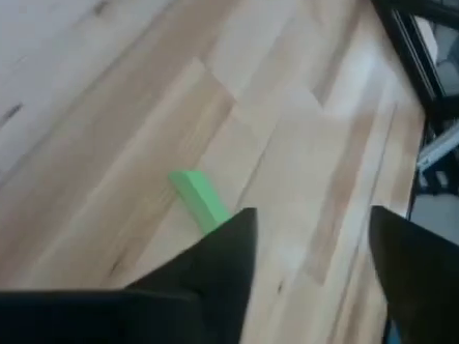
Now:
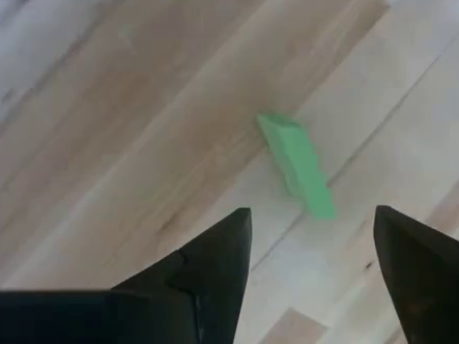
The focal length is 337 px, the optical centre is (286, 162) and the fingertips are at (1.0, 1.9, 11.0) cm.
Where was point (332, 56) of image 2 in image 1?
[208, 133]
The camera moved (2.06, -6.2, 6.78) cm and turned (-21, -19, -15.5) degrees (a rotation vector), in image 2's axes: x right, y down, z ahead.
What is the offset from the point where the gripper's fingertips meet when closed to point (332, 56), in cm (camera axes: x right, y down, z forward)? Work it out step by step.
Same point in image 1: (208, 133)
Lens distortion: small
Corrected for the turn = (208, 133) rotated by (21, 19, 15.5) degrees = (349, -6)
Parallax in y = -6 - 56 = -62 px
Pixels from centre = -6 - 162 = -168 px
Depth = (focal length * move down - pixels from centre * move ahead) / parallax = (337 * (-6.2) - (-168) * 6.78) / (-62) = (-2089.4 - (-1139.04)) / (-62) = -950.36 / (-62) = 15.3 cm
Right of the camera = (x - centre x) * depth / focal length = (332 - 286) * 15.3 / 337 = 2.1 cm
Down from the camera = (y - centre y) * depth / focal length = (56 - 162) * 15.3 / 337 = -4.8 cm
Offset = (right, down, depth) - fingertips = (2.1, -4.8, 15.3) - (1.0, 1.9, 11.0) = (1.1, -6.7, 4.3) cm
Would closing now pinch that exact spot? no
